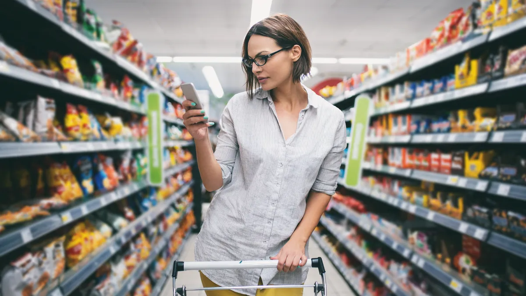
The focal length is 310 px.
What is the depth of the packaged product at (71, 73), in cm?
168.3
